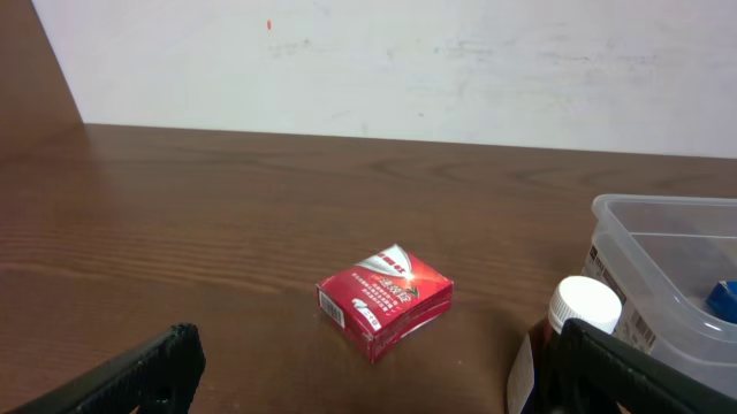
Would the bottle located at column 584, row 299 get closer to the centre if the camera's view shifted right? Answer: Yes.
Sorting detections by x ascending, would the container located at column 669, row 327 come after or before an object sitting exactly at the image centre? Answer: After.
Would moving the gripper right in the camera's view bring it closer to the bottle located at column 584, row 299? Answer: Yes.
